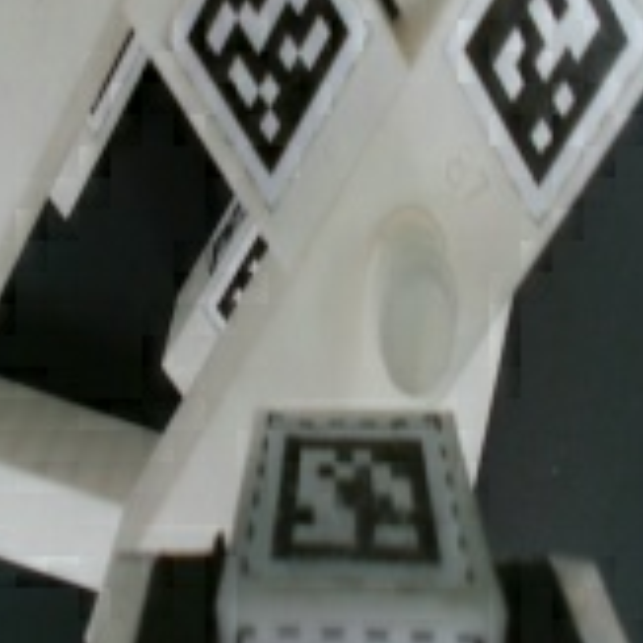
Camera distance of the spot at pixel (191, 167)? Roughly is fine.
21cm

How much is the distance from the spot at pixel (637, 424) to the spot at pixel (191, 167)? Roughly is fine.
17cm

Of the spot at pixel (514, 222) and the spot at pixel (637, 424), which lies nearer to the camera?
the spot at pixel (514, 222)

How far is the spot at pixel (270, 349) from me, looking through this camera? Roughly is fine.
12cm

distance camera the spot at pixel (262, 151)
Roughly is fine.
11cm

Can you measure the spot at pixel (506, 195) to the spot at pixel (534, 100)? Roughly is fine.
1cm

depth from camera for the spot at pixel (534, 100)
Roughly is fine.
11cm

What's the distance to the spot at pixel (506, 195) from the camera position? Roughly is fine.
11cm

